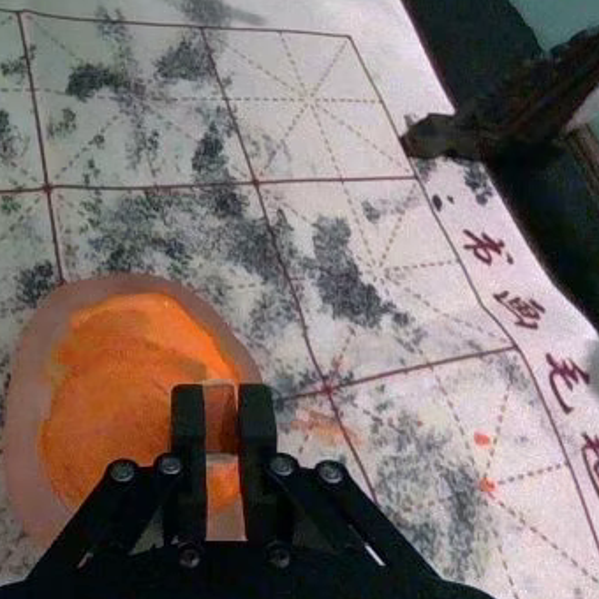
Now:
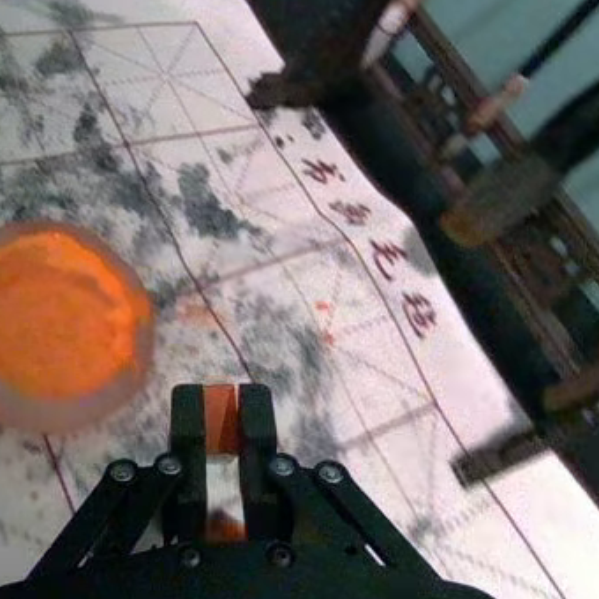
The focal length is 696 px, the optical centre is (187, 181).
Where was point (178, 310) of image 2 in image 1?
[300, 418]
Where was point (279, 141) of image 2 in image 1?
[437, 202]
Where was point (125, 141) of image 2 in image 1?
[254, 178]
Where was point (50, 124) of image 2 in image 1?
[166, 143]
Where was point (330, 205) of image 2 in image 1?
[495, 295]
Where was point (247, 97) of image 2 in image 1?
[403, 139]
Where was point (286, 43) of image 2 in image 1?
[452, 77]
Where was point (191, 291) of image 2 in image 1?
[317, 392]
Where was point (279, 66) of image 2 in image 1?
[445, 105]
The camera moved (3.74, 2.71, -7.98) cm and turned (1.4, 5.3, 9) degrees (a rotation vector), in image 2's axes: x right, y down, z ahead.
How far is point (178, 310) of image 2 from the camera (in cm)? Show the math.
Same point in image 1: (300, 418)
Lens distortion: small
Corrected for the turn = (300, 418) rotated by (-1.4, -5.3, -9) degrees = (272, 418)
Parallax in y = 418 - 310 = 108 px
Pixels from centre = 418 - 181 = 237 px
Depth = (focal length × move down - pixels from centre × move ahead) / parallax = (696 × 2.71 - 237 × (-7.98)) / 108 = (1886.16 - (-1891.26)) / 108 = 3777.42 / 108 = 35.0 cm
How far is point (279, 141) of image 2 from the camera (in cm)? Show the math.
Same point in image 1: (437, 202)
Lens distortion: small
Corrected for the turn = (437, 202) rotated by (-1.4, -5.3, -9) degrees = (368, 185)
Parallax in x = 368 - 279 = 89 px
Pixels from centre = 368 - 187 = 181 px
Depth = (focal length × move right - pixels from centre × move ahead) / parallax = (696 × 3.74 - 181 × (-7.98)) / 89 = (2603.04 - (-1444.38)) / 89 = 4047.42 / 89 = 45.5 cm
